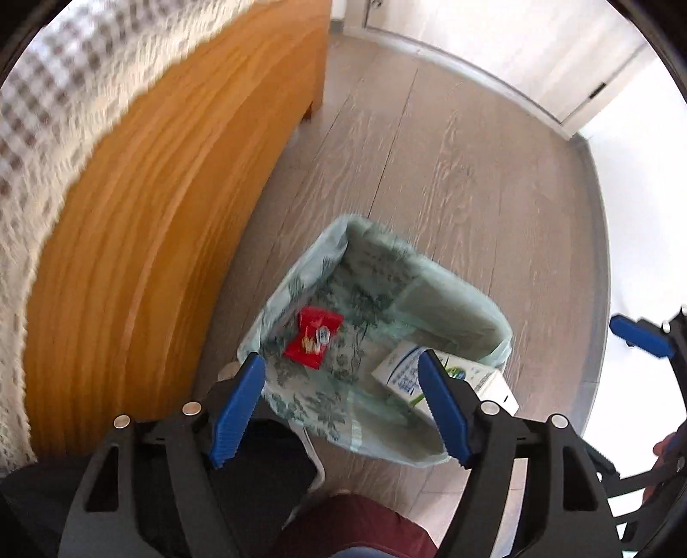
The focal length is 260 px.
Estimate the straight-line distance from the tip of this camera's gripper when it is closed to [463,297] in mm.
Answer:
187

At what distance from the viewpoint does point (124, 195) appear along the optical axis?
12.2cm

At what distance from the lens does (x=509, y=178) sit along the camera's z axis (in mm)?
526

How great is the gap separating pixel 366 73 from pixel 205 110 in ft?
2.011

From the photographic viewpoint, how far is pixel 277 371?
0.971ft

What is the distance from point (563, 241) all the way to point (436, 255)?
0.429 metres

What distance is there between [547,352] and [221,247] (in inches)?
27.37

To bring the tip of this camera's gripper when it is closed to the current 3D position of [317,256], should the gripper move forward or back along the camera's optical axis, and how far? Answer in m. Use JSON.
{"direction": "forward", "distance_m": 0.128}

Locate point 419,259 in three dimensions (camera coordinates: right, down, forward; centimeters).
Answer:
(8.1, -2.9, 25.9)

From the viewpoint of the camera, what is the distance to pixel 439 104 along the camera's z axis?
547 millimetres

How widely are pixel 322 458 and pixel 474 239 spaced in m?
0.517

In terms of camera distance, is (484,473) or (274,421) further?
(274,421)

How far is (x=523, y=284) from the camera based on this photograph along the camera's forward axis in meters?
0.486

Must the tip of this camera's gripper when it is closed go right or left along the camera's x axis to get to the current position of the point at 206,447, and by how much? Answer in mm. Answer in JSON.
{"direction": "left", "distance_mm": 40}

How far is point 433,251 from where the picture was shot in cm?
47.8

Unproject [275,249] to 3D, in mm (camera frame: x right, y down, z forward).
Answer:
(-115, -69, 454)

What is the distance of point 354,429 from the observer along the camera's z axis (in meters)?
0.256

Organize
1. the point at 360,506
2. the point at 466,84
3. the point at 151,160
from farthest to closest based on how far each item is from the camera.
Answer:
the point at 466,84 > the point at 360,506 > the point at 151,160

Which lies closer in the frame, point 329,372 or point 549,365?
point 329,372

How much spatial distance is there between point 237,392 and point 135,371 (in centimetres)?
18.9

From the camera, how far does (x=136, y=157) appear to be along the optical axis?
118 millimetres

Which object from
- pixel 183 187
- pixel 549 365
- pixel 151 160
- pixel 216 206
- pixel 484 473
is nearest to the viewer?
pixel 484 473

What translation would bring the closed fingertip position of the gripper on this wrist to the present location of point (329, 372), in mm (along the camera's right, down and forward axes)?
(-17, 96, 266)

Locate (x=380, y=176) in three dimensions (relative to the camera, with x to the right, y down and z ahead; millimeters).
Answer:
(80, -226, 494)

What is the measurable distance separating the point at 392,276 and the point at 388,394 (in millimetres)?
192

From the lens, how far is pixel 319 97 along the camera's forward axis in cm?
47.5
